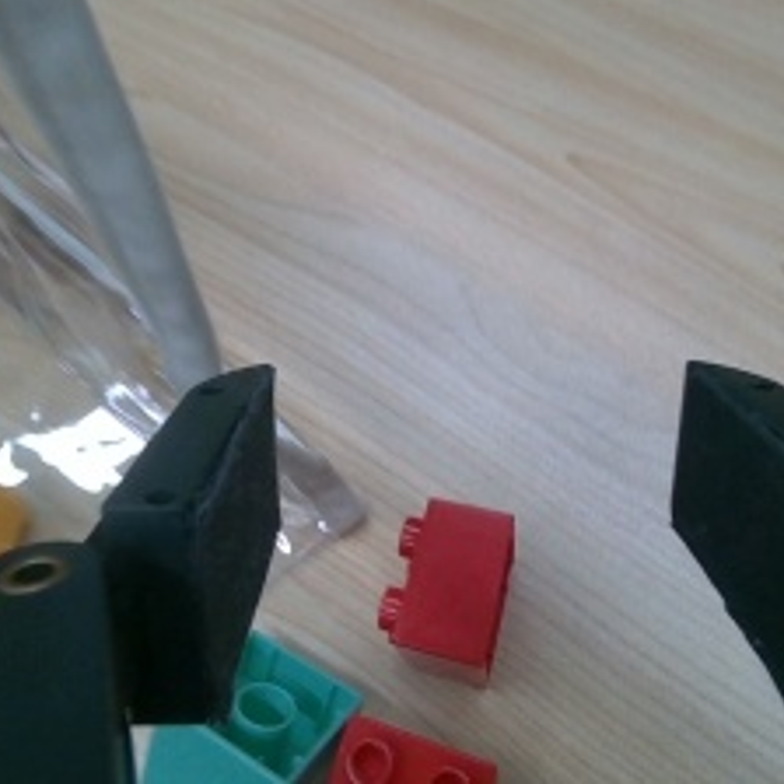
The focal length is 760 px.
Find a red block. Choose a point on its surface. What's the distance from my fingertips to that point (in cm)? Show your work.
Where the fingertips would meet: pixel (472, 409), depth ≈ 11.2 cm
Red block: pixel (442, 614), depth ≈ 15.2 cm
Forward = object depth − fingertip depth = 15.2 − 11.2 = 4.0 cm
Right of the fingertips ≈ -0.3 cm
Down from the fingertips ≈ 4.3 cm
Total distance = √(forward² + right² + down²) = √(4.0² + (-0.3)² + 4.3²) = 5.9 cm
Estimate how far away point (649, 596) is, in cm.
17.8
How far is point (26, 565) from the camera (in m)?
0.067
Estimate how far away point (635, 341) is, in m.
0.212
